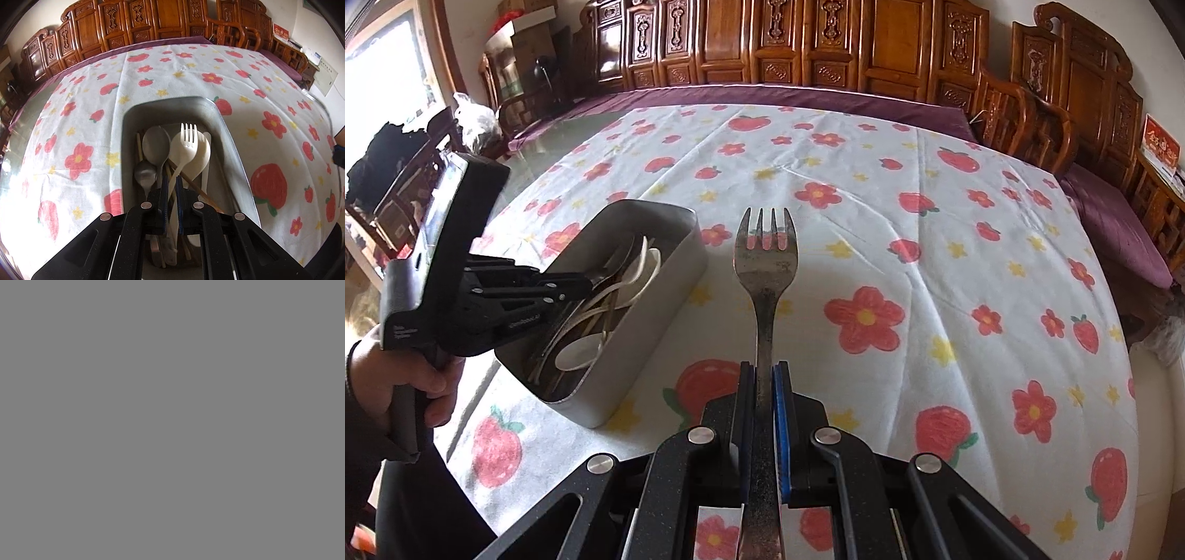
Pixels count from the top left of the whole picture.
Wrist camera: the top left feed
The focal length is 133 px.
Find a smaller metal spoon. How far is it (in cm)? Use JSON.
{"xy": [144, 172], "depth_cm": 15.1}
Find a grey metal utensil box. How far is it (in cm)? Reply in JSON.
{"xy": [228, 137], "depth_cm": 13.9}
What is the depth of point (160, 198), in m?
0.09
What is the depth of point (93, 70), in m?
0.37
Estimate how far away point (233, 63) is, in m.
0.34
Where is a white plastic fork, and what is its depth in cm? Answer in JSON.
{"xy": [188, 152], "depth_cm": 15.5}
